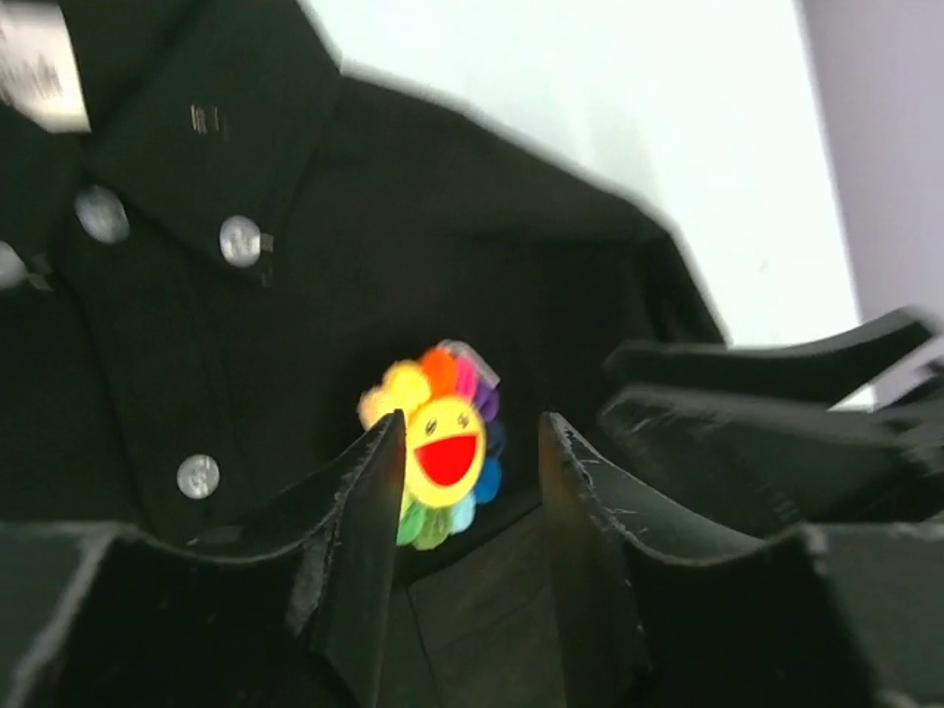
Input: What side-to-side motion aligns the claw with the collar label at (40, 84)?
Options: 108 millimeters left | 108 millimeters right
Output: 108 millimeters left
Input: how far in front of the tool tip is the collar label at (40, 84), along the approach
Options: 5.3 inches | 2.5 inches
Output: 2.5 inches
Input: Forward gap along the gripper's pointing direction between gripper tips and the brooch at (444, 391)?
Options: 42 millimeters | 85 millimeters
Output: 42 millimeters
